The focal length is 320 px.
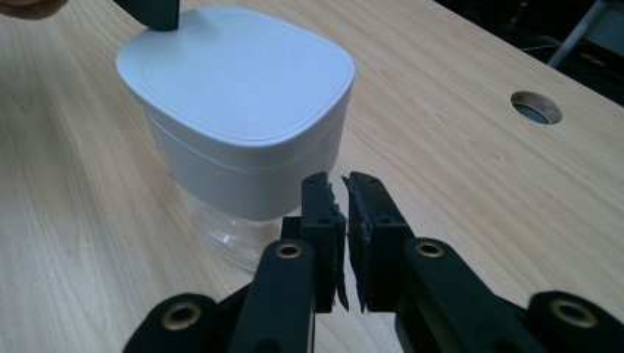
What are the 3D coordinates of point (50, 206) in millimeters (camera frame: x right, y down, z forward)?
(-169, 20, 206)

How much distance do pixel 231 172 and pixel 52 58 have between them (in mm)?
294

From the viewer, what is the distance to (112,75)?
0.28 meters

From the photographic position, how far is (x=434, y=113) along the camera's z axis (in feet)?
0.97

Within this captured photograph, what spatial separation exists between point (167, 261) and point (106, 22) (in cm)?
28.5

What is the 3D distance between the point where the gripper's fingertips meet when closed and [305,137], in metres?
0.02

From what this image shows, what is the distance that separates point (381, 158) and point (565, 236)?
14.3cm

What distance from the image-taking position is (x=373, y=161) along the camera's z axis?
255 millimetres

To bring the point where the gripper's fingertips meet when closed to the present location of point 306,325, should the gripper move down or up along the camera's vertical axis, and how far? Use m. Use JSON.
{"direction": "down", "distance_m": 0.017}

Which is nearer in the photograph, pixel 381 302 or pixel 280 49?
pixel 381 302

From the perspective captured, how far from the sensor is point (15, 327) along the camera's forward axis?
165mm

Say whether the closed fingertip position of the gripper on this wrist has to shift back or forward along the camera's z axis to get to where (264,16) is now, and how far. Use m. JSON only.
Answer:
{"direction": "forward", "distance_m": 0.035}

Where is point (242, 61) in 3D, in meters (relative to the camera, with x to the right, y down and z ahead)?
(-0.028, -0.046, 0.128)

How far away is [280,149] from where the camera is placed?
10.9cm

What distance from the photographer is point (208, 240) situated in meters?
0.20

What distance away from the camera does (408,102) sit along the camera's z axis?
30.2cm

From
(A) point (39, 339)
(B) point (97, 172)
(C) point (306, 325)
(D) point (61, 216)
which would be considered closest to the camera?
(C) point (306, 325)

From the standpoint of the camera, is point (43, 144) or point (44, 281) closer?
point (44, 281)

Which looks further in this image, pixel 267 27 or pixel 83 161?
pixel 83 161

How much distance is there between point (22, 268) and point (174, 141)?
14.5 cm

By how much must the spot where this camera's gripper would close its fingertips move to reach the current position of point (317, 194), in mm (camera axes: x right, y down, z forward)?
(-7, -1, -23)

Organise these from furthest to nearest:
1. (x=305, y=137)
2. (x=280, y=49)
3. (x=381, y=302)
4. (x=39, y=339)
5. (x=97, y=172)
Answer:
(x=97, y=172), (x=39, y=339), (x=280, y=49), (x=305, y=137), (x=381, y=302)

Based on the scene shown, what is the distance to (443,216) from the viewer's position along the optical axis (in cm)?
23.0

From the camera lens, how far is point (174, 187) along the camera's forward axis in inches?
8.78

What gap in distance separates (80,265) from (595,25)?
168.9cm

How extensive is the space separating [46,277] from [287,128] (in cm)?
17.5

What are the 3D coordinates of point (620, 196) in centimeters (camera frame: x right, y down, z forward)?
(24.8, 1.6, 25.6)
